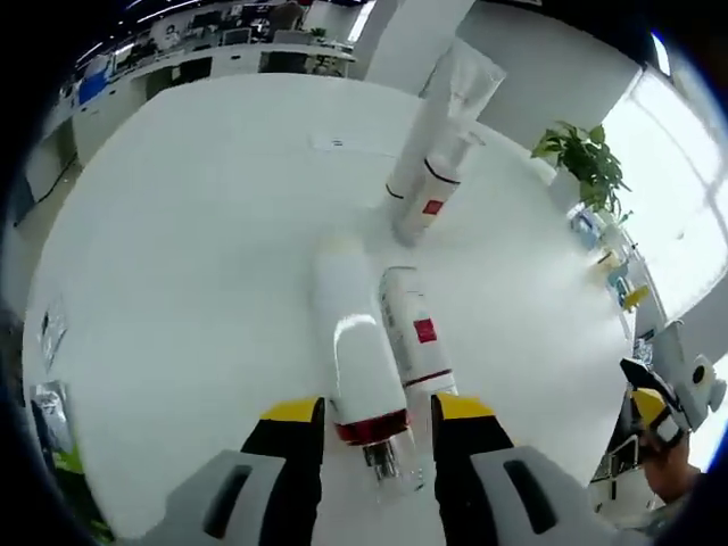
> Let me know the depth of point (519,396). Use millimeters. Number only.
184
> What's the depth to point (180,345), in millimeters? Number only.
119
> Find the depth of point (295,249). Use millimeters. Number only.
186
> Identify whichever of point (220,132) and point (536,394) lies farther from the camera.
point (220,132)
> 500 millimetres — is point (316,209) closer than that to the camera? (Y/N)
Y
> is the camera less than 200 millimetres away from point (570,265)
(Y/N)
N
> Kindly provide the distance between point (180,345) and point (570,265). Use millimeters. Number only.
619
